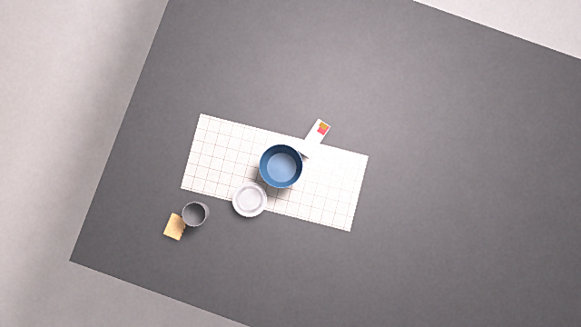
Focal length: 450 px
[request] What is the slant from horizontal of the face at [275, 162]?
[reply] 1°
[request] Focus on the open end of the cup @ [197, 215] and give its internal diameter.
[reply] 6.0 centimetres
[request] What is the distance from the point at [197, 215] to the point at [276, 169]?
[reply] 24.9 centimetres
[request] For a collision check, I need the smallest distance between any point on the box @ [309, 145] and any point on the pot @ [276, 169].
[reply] 0.7 centimetres
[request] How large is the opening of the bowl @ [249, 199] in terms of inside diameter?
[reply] 8.5 centimetres
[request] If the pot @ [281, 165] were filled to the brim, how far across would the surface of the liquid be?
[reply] 10.9 centimetres
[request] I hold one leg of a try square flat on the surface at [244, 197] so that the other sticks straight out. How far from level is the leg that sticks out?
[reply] 88°
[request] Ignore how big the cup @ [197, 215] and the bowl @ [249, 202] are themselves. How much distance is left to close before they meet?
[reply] 6.7 centimetres
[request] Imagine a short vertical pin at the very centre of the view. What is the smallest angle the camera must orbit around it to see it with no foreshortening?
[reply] 87°
